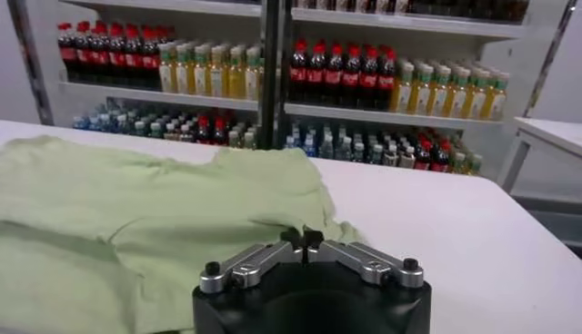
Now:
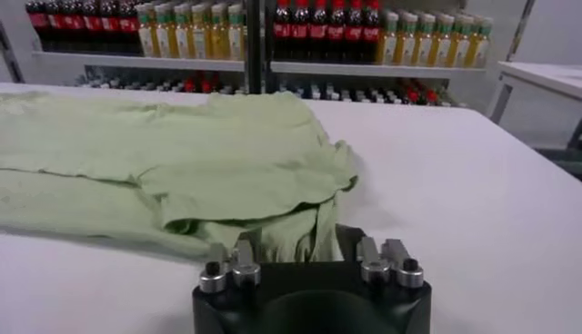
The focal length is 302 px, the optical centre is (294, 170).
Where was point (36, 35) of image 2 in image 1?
[64, 67]
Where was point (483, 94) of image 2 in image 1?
[499, 147]
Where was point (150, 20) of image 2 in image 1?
[171, 58]
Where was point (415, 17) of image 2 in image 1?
[430, 68]
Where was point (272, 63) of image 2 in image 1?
[286, 104]
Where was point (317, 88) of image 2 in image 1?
[330, 131]
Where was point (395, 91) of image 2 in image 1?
[408, 137]
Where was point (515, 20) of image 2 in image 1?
[533, 76]
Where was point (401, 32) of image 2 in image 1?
[416, 82]
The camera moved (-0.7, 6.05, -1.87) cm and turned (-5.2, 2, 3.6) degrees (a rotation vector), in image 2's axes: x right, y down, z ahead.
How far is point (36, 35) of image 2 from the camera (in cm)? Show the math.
Same point in image 1: (64, 67)
Lens distortion: small
Corrected for the turn = (64, 67) rotated by (5.2, -2, -3.6) degrees = (31, 48)
Parallax in y = 48 − 35 = 13 px
Pixels from centre = 48 − 170 = -122 px
Depth = (focal length × move down − pixels from centre × move ahead) / parallax = (302 × 6.05 − (-122) × (-1.87)) / 13 = (1827.1 − 228.14) / 13 = 1598.96 / 13 = 123.0 cm
